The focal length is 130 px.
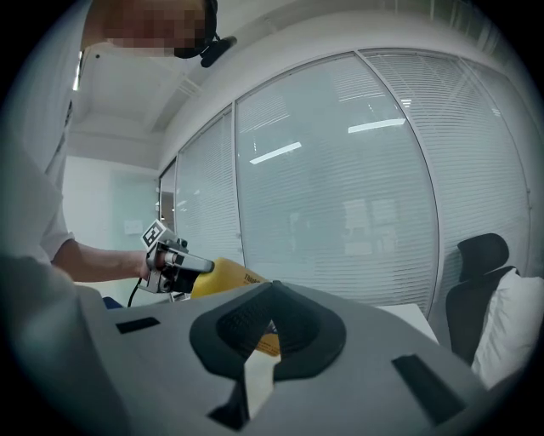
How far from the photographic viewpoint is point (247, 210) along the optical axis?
78.5 cm

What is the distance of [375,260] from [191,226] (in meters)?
1.391

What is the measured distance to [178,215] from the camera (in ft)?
4.120

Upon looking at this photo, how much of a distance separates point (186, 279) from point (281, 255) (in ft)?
1.646

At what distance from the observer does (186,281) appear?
241 millimetres

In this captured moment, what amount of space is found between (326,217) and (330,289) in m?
0.361

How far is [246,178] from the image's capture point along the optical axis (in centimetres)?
79.5

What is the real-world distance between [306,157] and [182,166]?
1.436 metres

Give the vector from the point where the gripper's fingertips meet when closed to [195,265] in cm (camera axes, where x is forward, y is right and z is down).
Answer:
(11.8, -14.6, 3.9)

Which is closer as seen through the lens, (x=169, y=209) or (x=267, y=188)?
(x=267, y=188)

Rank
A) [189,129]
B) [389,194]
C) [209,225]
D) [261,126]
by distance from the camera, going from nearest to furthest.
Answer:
[389,194] < [261,126] < [209,225] < [189,129]

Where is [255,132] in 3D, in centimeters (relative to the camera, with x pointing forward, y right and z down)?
(77.6, -11.6, -58.7)

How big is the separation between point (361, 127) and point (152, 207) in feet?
8.904

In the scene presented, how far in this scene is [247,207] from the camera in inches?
30.94

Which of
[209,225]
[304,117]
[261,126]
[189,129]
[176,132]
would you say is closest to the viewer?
[304,117]

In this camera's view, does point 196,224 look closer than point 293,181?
No

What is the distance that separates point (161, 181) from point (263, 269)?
2.367m

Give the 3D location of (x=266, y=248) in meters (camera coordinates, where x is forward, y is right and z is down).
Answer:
(0.722, -0.034, 0.168)

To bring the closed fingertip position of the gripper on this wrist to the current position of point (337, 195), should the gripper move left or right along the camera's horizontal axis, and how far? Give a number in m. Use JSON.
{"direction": "right", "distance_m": 0.308}

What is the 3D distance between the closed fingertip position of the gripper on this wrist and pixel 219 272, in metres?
0.173

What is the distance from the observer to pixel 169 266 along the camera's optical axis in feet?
0.731

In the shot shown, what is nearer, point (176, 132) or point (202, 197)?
point (202, 197)

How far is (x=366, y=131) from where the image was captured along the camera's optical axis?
18.52 inches

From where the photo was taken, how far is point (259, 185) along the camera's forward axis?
2.453 ft

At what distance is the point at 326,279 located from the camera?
566 mm

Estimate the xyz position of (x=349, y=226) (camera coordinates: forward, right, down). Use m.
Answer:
(0.526, 0.347, 0.037)

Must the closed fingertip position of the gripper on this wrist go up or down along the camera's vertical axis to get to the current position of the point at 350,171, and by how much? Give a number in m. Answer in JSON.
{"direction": "up", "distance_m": 0.270}
